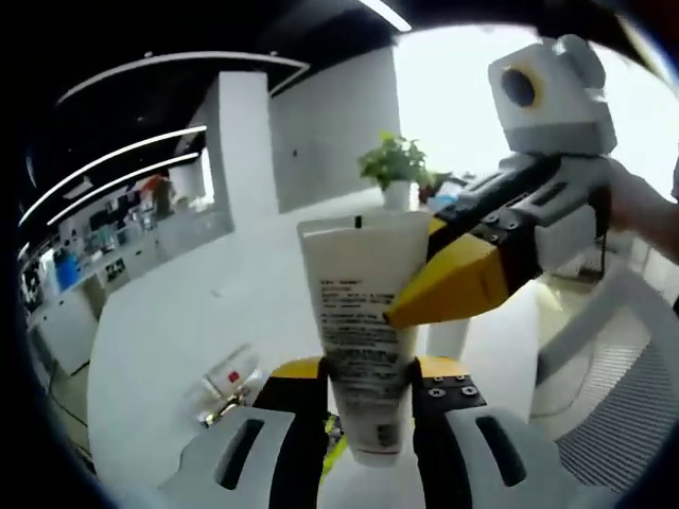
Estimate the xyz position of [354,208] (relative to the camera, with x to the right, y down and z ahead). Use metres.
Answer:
(-0.033, -0.263, 1.093)

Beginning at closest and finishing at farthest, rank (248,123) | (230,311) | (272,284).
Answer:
(230,311)
(272,284)
(248,123)

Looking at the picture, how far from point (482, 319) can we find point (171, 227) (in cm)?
125.7

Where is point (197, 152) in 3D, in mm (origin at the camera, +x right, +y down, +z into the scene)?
(-3593, -2402, 3529)

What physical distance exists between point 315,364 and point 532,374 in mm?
262

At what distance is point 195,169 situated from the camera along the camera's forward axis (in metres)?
3.81

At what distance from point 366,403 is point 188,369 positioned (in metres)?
0.31

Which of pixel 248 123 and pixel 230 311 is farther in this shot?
pixel 248 123

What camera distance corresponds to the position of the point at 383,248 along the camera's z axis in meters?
0.08

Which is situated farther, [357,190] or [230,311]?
[357,190]

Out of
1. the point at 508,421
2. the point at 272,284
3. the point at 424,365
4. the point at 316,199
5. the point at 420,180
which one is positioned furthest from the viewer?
the point at 316,199

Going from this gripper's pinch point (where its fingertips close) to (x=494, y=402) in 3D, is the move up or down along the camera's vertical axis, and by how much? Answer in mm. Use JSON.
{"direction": "down", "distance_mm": 101}

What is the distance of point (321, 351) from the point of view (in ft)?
0.92

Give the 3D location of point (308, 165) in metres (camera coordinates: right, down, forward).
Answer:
(-0.740, -1.328, 2.870)

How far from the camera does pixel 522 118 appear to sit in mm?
84

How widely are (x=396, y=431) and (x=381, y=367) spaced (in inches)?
1.88

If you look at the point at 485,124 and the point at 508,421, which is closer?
the point at 508,421

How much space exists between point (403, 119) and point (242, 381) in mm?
2532

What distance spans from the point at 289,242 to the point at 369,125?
7.127 feet

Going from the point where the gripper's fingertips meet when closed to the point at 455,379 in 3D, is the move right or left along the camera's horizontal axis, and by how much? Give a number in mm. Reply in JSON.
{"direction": "right", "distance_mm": 41}

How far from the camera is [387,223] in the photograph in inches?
2.98

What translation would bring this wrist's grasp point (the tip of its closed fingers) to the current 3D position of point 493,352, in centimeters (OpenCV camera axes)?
(17.4, 6.7, 11.4)

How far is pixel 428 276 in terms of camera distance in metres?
0.08

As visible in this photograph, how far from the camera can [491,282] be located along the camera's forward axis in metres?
0.07

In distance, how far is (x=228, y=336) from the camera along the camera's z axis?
31.1cm

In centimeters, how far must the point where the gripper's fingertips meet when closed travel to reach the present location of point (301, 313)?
26.0

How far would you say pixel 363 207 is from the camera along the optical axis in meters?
1.09
